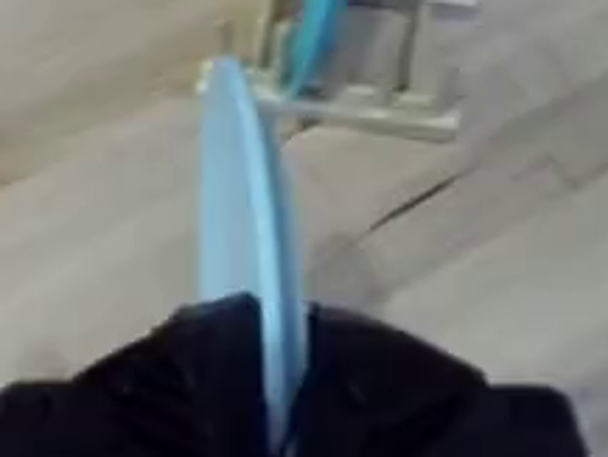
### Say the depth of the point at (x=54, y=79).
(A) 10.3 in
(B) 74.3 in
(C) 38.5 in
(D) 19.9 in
D

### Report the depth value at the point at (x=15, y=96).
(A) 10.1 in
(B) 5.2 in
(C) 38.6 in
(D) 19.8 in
D

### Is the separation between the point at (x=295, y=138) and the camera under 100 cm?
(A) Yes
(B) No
A

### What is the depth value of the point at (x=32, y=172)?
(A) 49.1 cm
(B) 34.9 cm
A

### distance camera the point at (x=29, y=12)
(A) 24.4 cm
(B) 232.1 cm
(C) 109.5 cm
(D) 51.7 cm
D

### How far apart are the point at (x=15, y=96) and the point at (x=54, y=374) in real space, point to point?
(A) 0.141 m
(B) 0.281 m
A

